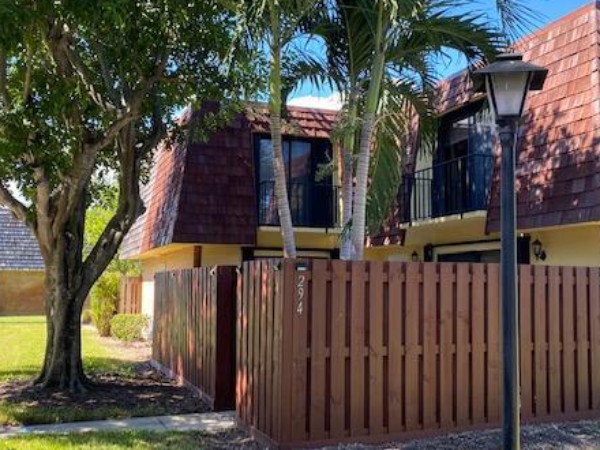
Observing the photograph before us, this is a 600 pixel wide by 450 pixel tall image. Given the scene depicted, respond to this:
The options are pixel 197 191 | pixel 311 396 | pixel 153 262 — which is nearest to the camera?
pixel 311 396

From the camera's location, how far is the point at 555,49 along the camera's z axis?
11489mm

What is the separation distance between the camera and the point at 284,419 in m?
7.00

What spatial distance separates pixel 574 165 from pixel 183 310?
21.3 ft

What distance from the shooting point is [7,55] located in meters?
10.2

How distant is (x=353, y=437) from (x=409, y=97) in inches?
231

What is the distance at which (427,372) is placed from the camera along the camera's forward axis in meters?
7.75

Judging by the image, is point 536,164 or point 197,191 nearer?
point 536,164

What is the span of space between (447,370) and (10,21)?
6.13 meters

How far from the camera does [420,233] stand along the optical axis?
14.9 metres

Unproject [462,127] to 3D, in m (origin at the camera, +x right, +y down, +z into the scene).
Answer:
(3.21, -1.92, 13.85)

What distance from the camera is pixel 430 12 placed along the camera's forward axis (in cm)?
949

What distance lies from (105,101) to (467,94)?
6.43 meters

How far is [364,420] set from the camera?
7375 millimetres

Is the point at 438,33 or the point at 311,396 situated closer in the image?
the point at 311,396

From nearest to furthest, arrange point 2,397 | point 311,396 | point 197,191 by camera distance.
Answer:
1. point 311,396
2. point 2,397
3. point 197,191

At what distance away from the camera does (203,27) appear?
35.4 ft

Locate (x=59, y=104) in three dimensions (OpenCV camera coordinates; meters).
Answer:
(-3.53, -1.77, 10.44)

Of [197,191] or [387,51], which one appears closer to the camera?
[387,51]

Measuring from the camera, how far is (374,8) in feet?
29.7

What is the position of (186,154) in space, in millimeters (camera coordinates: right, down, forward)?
(-2425, -1497, 15100)

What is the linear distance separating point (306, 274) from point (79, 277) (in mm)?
5581

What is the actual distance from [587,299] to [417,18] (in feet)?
13.8
